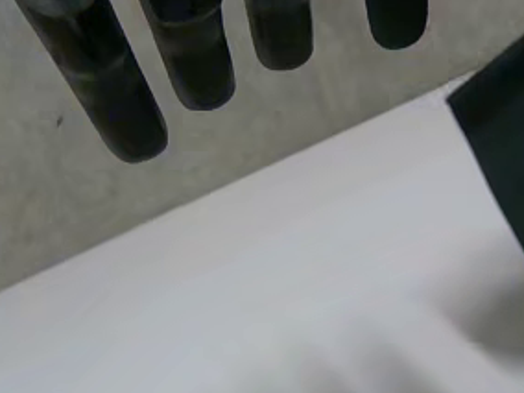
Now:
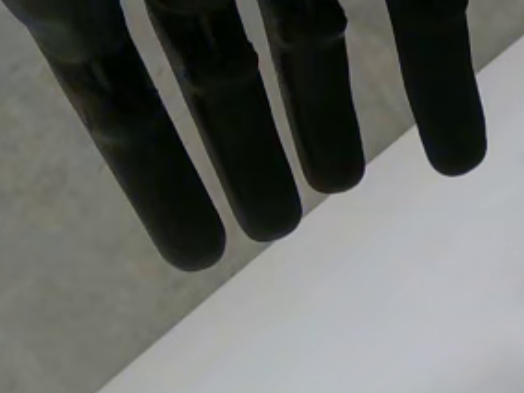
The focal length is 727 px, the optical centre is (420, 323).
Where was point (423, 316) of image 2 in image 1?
[315, 345]
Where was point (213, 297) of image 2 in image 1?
[73, 265]
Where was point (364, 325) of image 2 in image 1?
[241, 339]
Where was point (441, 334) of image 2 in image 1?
[333, 373]
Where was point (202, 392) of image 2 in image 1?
[24, 374]
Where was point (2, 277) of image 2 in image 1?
out of view
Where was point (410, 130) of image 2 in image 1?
[343, 134]
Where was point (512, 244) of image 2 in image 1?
[438, 284]
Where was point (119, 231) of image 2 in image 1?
out of view
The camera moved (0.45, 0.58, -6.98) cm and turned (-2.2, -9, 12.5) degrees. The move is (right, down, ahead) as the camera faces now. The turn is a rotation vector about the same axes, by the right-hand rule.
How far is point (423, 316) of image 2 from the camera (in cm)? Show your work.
Same point in image 1: (315, 345)
Lens distortion: small
Without the rotation = (315, 345) rotated by (2.2, 9, -12.5) degrees = (433, 327)
Parallax in y = 327 - 316 = 11 px
Pixels from centre = 327 - 323 = 4 px
Depth = (focal length * move down - pixels from centre * move ahead) / parallax = (727 * 0.58 - 4 * (-6.98)) / 11 = (421.66 - (-27.92)) / 11 = 449.58 / 11 = 40.9 cm
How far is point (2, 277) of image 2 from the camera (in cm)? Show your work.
Same point in image 1: out of view, so can't triangulate
Depth: about 63.6 cm
